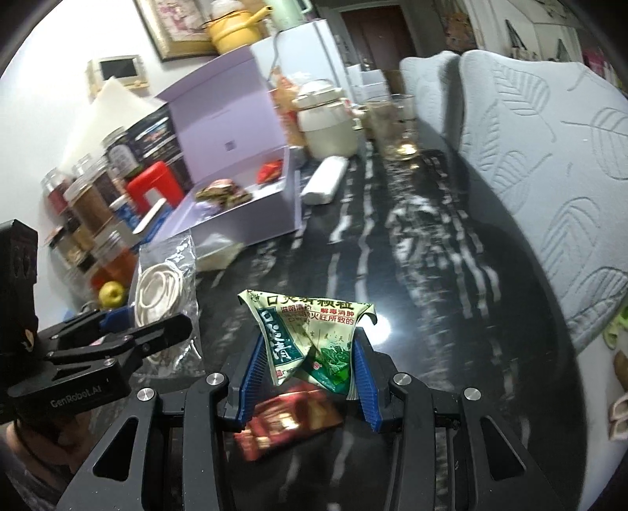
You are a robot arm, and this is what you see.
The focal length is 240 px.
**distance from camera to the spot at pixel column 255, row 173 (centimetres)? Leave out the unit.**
46.1

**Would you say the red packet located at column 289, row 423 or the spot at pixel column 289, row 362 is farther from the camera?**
red packet located at column 289, row 423

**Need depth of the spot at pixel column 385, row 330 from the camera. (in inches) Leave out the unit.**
6.8

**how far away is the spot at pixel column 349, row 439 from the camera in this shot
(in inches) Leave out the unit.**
4.9

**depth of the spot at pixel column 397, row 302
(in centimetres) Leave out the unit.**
18.6

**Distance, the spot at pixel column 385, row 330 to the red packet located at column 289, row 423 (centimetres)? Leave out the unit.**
9.8

